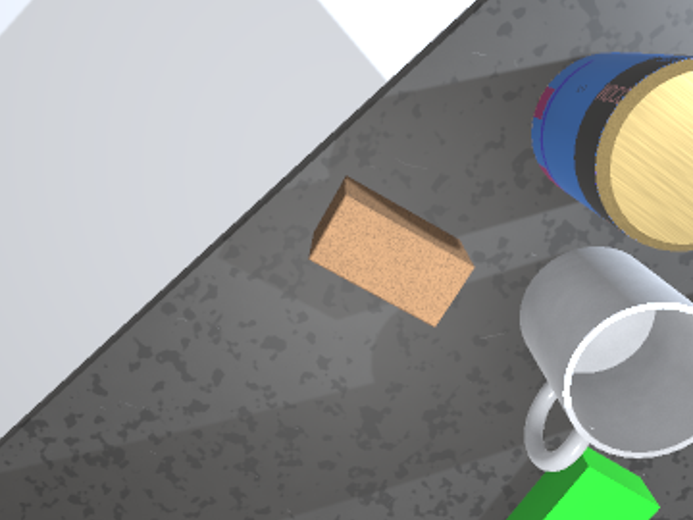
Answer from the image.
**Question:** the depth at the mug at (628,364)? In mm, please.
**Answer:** about 397 mm

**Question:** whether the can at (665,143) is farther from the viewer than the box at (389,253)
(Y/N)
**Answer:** N

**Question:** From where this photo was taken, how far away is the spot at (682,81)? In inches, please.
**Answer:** about 10.0 in

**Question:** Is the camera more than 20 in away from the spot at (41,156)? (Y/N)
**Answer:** Y

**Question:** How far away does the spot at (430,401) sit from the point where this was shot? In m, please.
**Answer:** about 0.416 m

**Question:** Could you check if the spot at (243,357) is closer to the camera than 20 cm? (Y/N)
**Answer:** N

